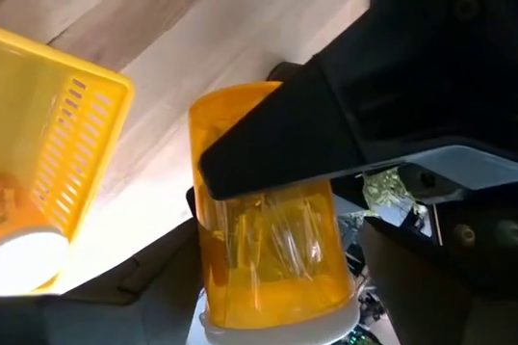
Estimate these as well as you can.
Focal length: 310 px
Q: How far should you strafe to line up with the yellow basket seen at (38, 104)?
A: left: 153 millimetres
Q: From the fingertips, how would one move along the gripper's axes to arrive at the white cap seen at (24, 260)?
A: left: 141 millimetres / down: 49 millimetres / forward: 47 millimetres
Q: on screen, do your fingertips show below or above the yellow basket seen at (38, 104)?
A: below
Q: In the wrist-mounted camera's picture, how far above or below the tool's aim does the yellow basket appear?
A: up: 27 millimetres
